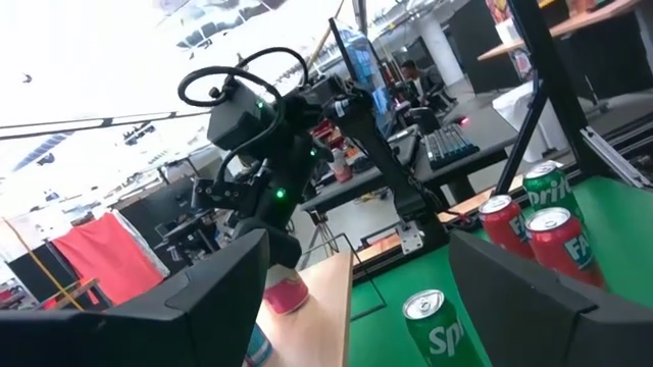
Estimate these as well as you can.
Q: Measured only along the gripper's pointing direction, how far away from the fingertips is the green sprite can near (439, 334)?
a: 0.211 m b: 0.447 m
A: a: 0.211 m
Q: Aligning with the green sprite can near (439, 334). Lateral correction? Vertical correction?
a: 0.120 m left, then 0.244 m down b: 0.120 m right, then 0.244 m up c: 0.120 m right, then 0.244 m down d: 0.120 m left, then 0.244 m up
A: c: 0.120 m right, then 0.244 m down
